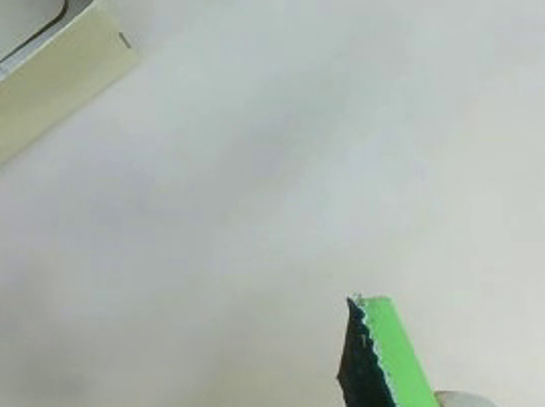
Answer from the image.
The camera is separated from point (489, 140) by 0.247 metres.
Measured point to point, point (33, 337) and point (489, 140) are 0.171 metres apart.
Measured from the camera, point (330, 222) is 0.245 metres away.
The camera is separated from point (33, 337) by 0.241 metres.
The distance between the lens and point (362, 131) is 0.246 metres.
The image puts point (35, 335) at a depth of 0.241 metres.
The 3D distance between point (330, 222) and point (132, 3) comes to 0.101 metres.
The distance separating point (257, 289) and point (362, 131) is roughly 0.063 metres.
